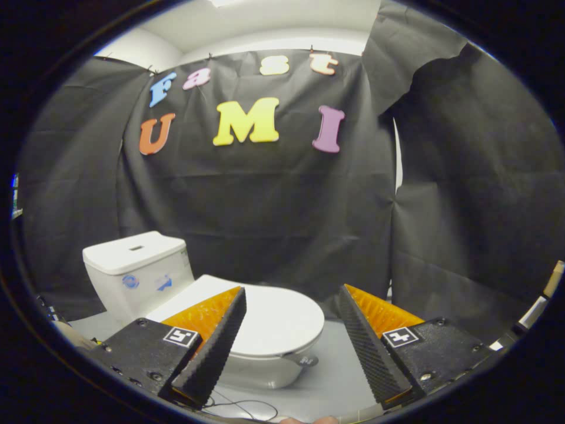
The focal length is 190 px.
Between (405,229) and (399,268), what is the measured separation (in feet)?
0.720

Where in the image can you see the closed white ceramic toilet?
(275, 320)

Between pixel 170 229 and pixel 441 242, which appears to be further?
pixel 170 229

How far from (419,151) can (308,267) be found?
937 millimetres

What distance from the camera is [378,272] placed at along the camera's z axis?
90.9 centimetres

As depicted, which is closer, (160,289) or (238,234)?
(160,289)

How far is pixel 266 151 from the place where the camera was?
99.9cm

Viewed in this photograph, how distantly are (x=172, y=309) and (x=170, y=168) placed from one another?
1.011m

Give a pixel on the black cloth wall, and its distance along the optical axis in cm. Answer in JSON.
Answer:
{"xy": [279, 212], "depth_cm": 105.1}

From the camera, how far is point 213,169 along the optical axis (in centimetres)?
104.1

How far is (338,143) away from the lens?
968mm

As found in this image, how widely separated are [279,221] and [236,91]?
99.8 centimetres

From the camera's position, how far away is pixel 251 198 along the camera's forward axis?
41.39 inches

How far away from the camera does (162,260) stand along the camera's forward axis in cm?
49.2

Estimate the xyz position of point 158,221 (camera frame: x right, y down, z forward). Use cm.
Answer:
(-87.8, 6.9, 112.9)

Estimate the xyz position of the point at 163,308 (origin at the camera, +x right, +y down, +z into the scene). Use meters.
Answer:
(-0.349, 0.312, 0.392)

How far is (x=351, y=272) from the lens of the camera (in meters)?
1.002

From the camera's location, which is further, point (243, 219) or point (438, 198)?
point (243, 219)

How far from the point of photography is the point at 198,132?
1011 millimetres
